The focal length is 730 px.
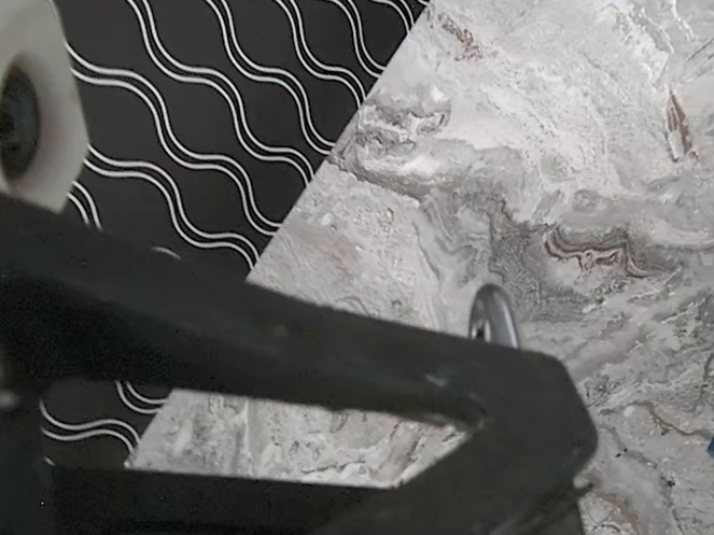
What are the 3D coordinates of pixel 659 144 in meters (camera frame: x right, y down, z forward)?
(0.163, -0.065, 0.379)

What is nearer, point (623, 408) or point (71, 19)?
point (623, 408)

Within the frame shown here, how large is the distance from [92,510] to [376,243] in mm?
388

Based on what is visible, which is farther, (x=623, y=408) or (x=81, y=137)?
(x=623, y=408)

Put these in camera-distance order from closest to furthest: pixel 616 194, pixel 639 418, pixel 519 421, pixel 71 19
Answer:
pixel 519 421
pixel 639 418
pixel 616 194
pixel 71 19

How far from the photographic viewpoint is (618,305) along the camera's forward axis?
0.341 meters

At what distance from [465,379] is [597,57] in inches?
16.24

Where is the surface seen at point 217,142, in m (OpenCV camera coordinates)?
(-0.094, -0.084, 0.631)

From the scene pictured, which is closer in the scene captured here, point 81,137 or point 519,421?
point 519,421

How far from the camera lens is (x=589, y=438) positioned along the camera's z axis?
8.9cm

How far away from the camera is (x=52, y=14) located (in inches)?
5.90

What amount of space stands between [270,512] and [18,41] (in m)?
0.080

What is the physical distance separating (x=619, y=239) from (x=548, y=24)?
0.657ft

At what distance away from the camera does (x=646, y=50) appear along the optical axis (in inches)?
16.80

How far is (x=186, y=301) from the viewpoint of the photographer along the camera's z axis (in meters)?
0.086

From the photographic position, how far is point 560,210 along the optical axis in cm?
40.3

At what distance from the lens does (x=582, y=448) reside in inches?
3.45

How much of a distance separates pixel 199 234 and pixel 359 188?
148 millimetres

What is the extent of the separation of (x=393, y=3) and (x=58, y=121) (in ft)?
1.912

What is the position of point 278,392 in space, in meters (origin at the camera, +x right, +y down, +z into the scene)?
(-0.008, 0.014, 0.090)

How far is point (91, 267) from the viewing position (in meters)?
0.085

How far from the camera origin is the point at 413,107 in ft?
1.842

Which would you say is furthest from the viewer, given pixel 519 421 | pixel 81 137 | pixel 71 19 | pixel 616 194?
pixel 71 19
